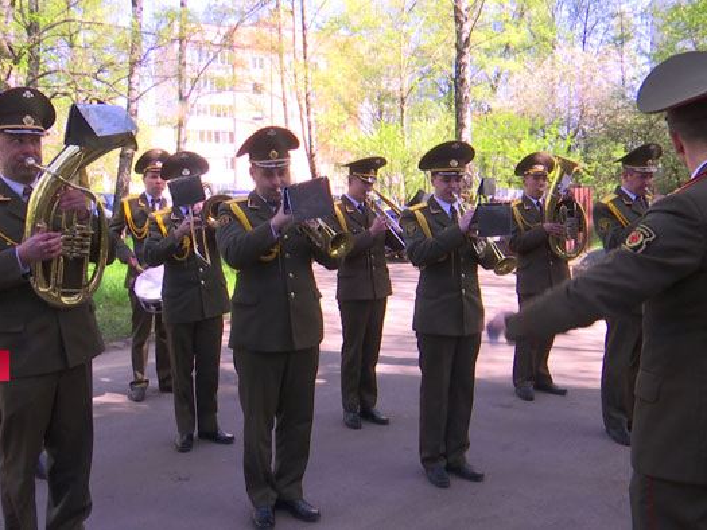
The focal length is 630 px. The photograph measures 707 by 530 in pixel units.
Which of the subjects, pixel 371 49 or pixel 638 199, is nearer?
pixel 638 199

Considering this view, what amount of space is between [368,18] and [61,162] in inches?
1028

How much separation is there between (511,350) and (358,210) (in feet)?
10.8

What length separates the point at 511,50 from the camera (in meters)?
36.6

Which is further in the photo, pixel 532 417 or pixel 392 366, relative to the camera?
pixel 392 366

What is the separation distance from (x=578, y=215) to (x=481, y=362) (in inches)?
94.2

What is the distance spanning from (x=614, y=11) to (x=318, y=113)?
20607 millimetres

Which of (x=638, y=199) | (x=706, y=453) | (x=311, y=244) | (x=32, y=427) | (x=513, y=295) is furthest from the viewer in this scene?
(x=513, y=295)

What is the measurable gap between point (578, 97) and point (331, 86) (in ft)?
42.8

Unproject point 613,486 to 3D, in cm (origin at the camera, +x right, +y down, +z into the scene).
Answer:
(185, 158, 449)

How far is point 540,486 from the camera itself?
4503 mm

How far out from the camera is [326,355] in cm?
825

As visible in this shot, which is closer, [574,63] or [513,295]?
[513,295]

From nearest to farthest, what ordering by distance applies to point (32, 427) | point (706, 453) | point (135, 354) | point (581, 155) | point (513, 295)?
1. point (706, 453)
2. point (32, 427)
3. point (135, 354)
4. point (513, 295)
5. point (581, 155)

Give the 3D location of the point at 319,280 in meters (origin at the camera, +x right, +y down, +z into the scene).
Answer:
(-0.81, 0.37, 15.23)

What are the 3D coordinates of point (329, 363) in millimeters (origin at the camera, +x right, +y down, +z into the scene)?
(-300, 1230, 7867)

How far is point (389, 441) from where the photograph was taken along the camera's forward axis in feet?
17.8

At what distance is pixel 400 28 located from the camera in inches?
1074

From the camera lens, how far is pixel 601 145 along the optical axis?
2699 cm

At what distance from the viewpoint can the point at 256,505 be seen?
398 centimetres

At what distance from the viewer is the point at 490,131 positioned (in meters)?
24.0

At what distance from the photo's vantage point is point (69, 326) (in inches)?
133

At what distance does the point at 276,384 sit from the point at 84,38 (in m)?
22.9
